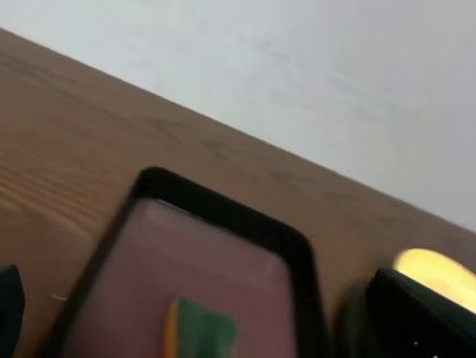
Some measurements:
the yellow plate at column 423, row 264 left/right from fingers - right 27.2 cm
remaining TCP advance to the yellow plate at column 423, row 264 - 26.1 cm
